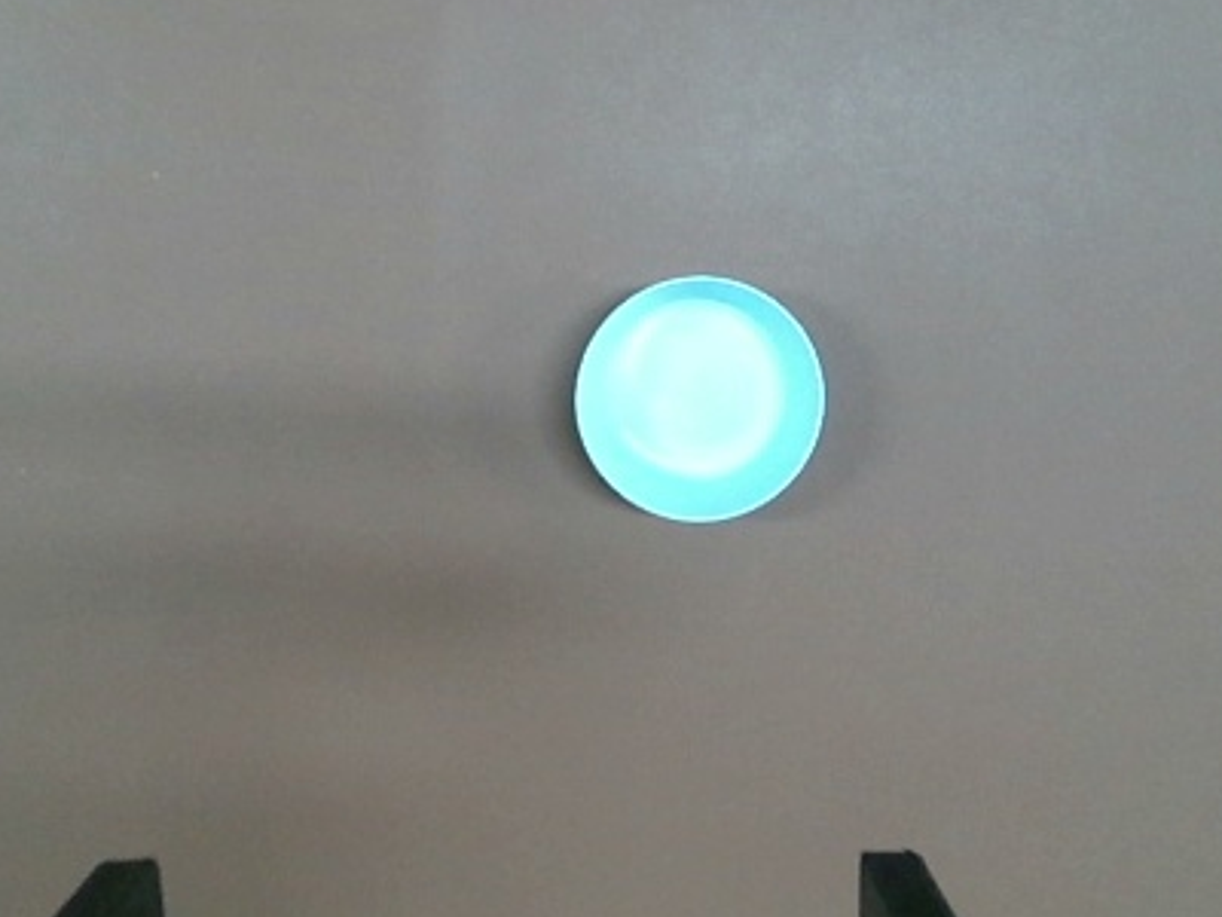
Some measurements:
the blue bowl est. width: 12.2 centimeters
depth reading for the blue bowl: 60.4 centimeters
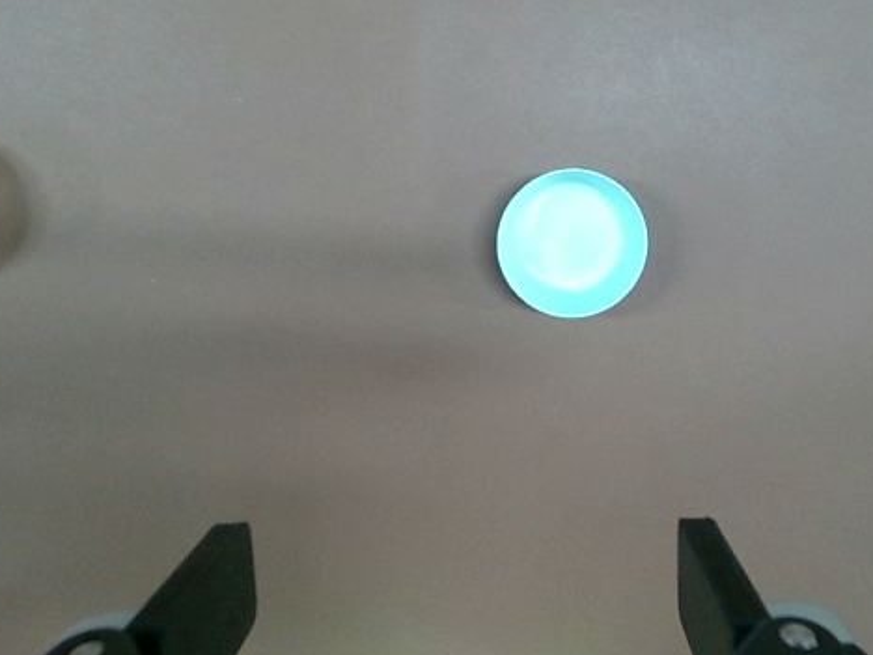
depth reading for the blue bowl: 60.7 centimeters
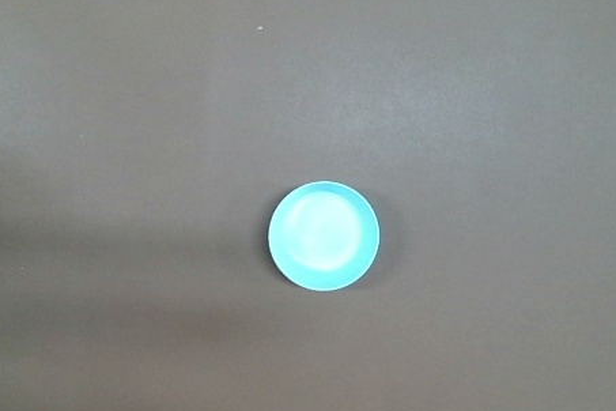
depth reading for the blue bowl: 60.3 centimeters
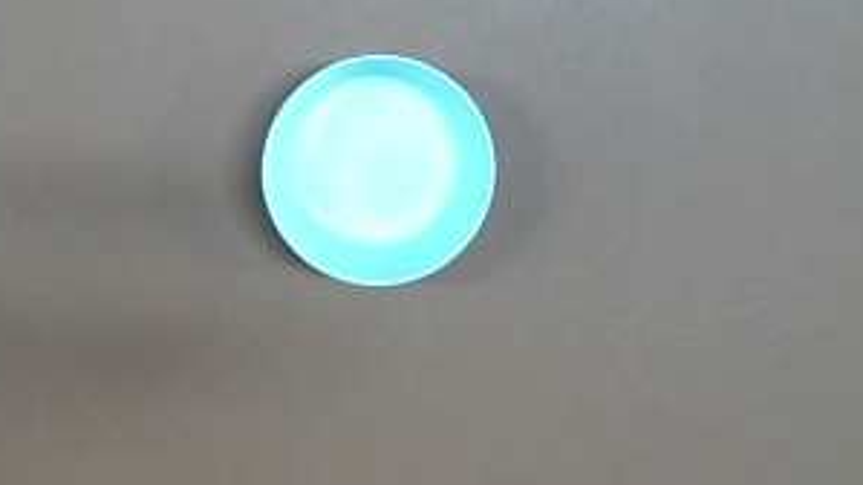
depth reading for the blue bowl: 60.4 centimeters
